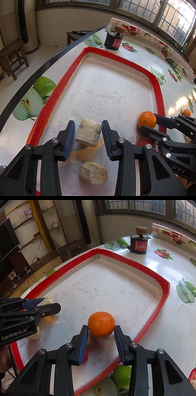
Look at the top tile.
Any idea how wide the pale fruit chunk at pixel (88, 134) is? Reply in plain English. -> From the image, the width of the pale fruit chunk at pixel (88, 134) is estimated at 2.7 cm.
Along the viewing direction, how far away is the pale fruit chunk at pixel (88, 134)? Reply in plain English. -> The pale fruit chunk at pixel (88, 134) has a depth from the camera of 10.0 cm.
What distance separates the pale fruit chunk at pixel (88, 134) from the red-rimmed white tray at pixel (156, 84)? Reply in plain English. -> Measured point to point, the pale fruit chunk at pixel (88, 134) and the red-rimmed white tray at pixel (156, 84) are 21.4 cm apart.
